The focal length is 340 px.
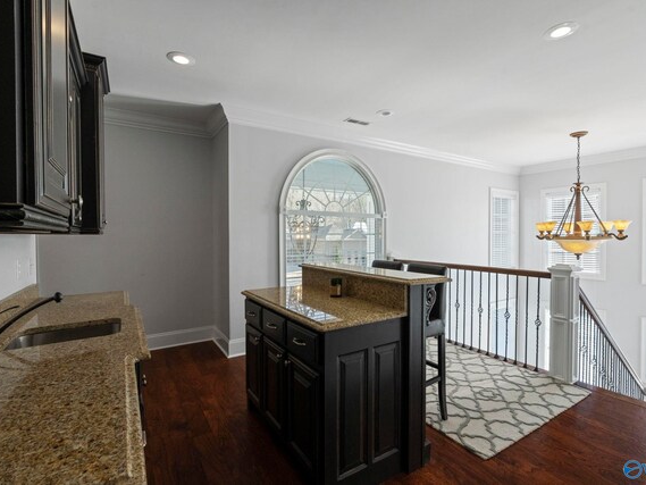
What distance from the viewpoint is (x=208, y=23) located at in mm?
2359

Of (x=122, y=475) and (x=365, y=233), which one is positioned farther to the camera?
(x=365, y=233)

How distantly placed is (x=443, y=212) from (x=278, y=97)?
3.64m

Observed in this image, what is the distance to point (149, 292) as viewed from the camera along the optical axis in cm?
412

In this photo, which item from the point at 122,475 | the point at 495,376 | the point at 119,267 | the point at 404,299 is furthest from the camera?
the point at 119,267

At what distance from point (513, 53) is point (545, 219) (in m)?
5.18

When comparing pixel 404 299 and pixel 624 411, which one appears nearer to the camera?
pixel 404 299

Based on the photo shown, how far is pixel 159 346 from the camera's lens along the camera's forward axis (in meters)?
4.17

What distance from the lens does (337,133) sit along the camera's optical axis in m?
4.70

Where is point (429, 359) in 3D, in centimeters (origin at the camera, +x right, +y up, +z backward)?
(117, -127, -372)

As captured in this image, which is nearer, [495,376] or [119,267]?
[495,376]

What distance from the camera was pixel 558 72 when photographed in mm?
2990

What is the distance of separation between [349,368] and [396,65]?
8.19 ft

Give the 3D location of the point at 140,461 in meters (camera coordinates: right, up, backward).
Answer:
(-0.39, -0.46, -0.73)

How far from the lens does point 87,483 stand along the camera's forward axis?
64cm

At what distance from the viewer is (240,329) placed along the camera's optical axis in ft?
13.0

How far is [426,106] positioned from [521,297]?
16.1 ft

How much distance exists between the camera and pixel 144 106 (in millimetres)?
3760

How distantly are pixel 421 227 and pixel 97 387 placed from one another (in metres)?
5.24

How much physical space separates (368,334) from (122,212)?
3406 millimetres

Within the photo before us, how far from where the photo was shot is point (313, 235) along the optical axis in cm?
459

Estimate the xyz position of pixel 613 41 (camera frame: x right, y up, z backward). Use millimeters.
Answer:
(2151, 1486, -2494)

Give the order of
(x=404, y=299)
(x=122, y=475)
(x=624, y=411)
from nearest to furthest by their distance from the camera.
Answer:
(x=122, y=475) → (x=404, y=299) → (x=624, y=411)
